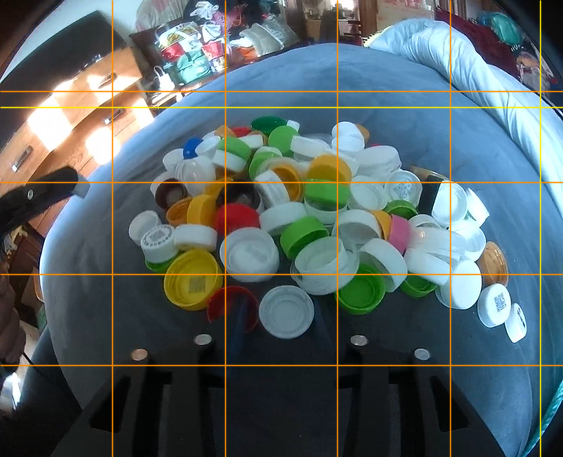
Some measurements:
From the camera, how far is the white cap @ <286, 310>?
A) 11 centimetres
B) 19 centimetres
A) 11 centimetres
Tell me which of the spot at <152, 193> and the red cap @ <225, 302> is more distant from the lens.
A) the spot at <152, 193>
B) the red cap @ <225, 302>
A) the spot at <152, 193>
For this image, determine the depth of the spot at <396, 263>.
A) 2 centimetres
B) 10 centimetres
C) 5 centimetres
B) 10 centimetres
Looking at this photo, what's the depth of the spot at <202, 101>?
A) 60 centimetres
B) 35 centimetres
B) 35 centimetres
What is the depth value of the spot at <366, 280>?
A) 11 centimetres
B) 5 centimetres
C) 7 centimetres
A) 11 centimetres
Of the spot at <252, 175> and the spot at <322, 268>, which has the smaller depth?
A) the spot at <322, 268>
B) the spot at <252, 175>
A) the spot at <322, 268>
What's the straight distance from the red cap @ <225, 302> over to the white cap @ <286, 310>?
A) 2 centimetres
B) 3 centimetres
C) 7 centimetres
B) 3 centimetres
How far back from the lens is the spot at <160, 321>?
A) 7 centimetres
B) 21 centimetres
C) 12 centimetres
C) 12 centimetres
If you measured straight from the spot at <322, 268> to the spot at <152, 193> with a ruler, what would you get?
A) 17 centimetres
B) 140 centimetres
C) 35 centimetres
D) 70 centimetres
A) 17 centimetres
